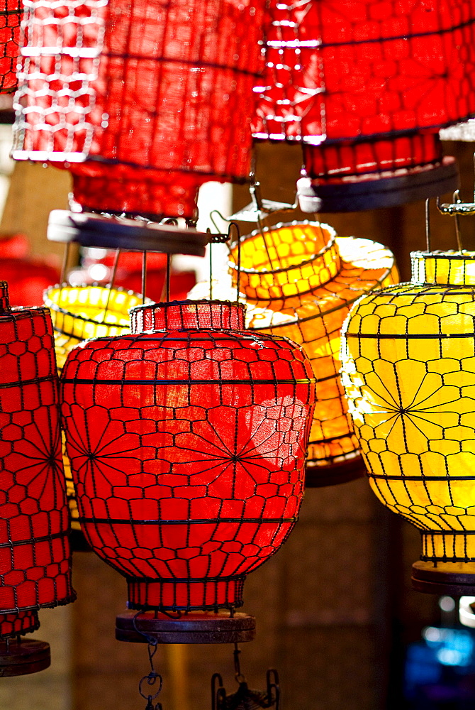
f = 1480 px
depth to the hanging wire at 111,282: 5.5 feet
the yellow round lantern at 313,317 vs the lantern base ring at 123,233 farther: the yellow round lantern
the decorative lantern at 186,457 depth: 4.3 feet
